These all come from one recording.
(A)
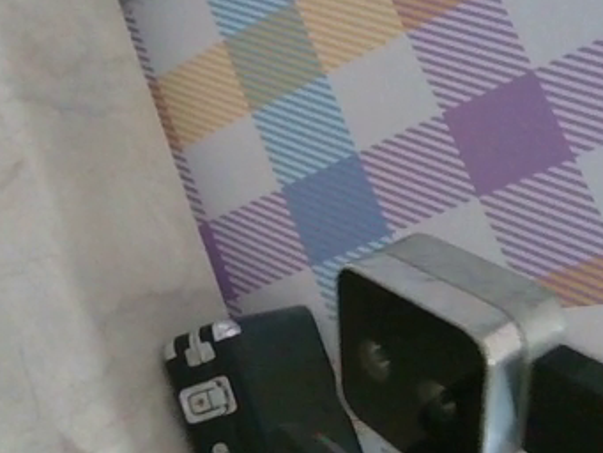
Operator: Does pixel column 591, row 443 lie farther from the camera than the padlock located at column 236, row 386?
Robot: No
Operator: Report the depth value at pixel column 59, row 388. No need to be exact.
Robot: It's about 41 cm away.
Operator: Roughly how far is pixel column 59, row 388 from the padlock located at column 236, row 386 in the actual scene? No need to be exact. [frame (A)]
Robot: Just about 13 cm.
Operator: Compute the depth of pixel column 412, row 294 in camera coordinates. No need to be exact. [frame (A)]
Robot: It's about 14 cm away.
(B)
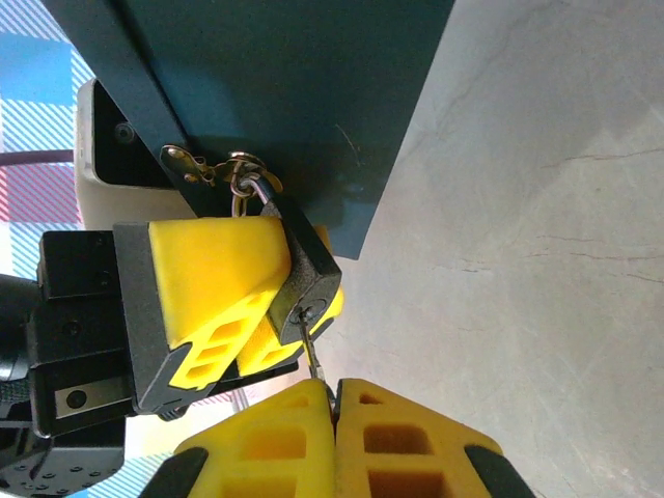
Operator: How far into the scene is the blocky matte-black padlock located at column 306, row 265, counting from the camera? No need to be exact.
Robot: 10 cm from the camera.
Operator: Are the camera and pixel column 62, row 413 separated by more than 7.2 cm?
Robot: Yes
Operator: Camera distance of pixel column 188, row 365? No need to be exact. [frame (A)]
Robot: About 51 cm.
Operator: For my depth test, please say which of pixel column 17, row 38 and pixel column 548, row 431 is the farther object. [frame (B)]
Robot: Pixel column 17, row 38, I'd say.
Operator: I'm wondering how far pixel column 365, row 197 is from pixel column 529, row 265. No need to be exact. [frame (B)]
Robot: It's about 7 cm.
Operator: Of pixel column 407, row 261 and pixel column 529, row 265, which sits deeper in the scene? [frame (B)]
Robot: It would be pixel column 407, row 261.
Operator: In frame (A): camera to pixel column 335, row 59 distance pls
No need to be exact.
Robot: 71 cm or so.
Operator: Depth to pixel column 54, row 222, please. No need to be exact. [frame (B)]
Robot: Roughly 62 cm.
